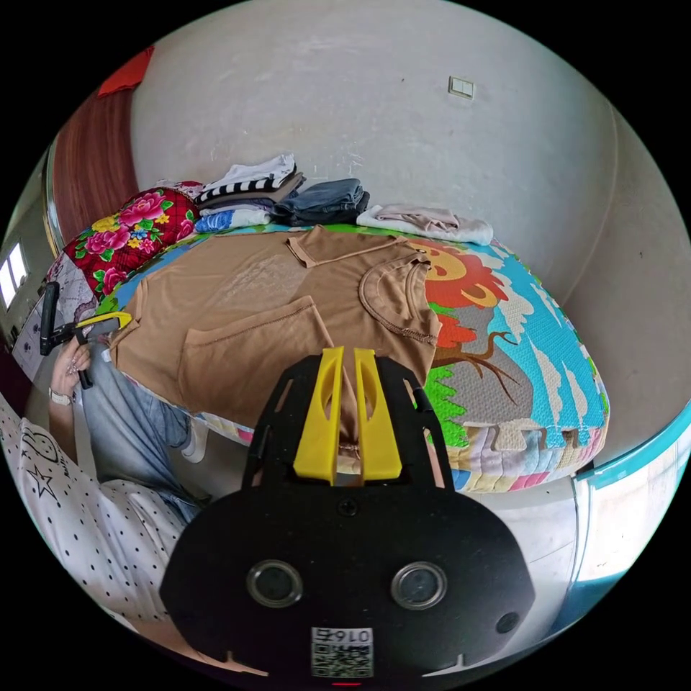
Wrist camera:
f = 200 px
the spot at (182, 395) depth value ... 29cm.
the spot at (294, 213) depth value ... 77cm.
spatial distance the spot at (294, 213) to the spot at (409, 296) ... 73cm.
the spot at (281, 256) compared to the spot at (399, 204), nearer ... The spot at (281, 256).
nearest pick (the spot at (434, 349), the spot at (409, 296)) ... The spot at (434, 349).
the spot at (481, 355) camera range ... 31cm.
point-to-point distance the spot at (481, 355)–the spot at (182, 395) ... 55cm.
